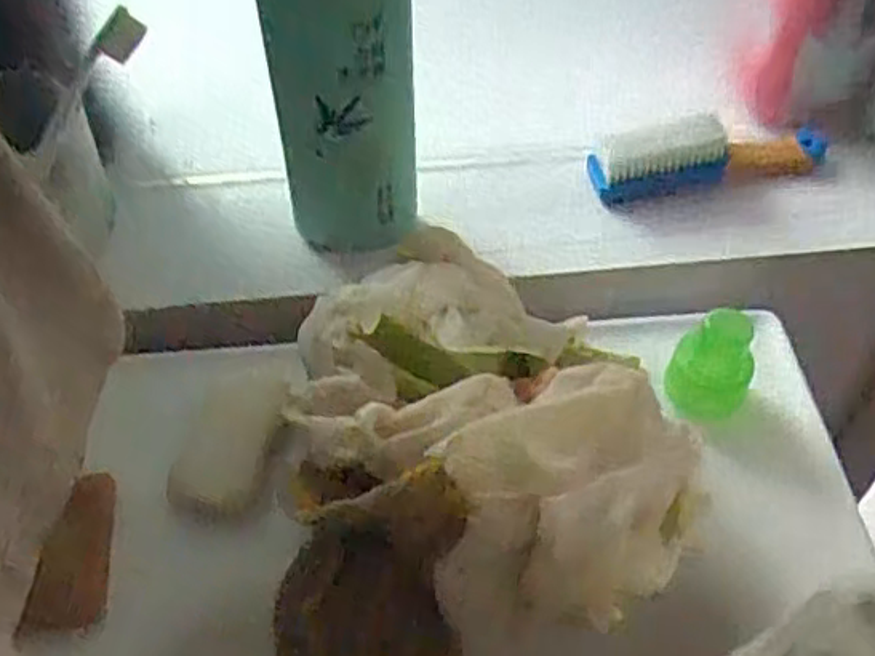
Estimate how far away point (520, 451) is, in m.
0.399
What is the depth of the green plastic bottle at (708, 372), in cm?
49.3
